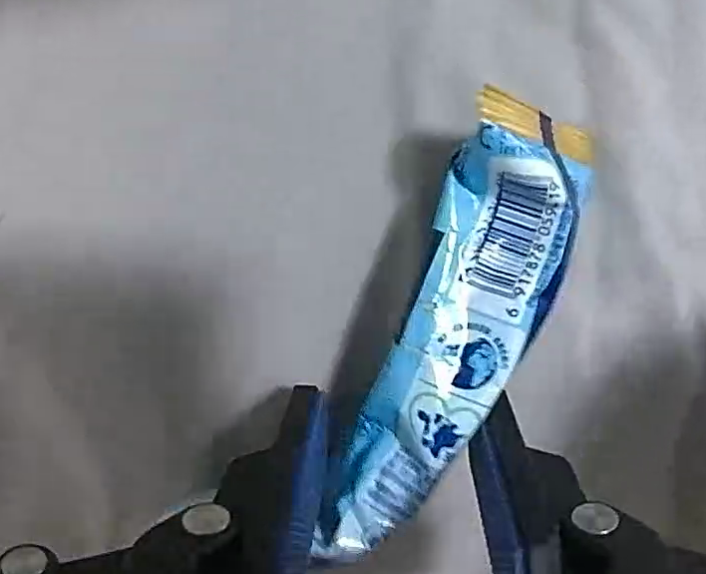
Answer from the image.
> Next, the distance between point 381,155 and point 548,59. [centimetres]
5.9 cm.
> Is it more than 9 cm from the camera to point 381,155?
Yes.
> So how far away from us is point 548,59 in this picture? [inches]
6.5 in.
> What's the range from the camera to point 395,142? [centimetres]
16.6 cm.
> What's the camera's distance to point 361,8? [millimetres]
157 mm.
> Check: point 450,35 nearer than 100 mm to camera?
No.
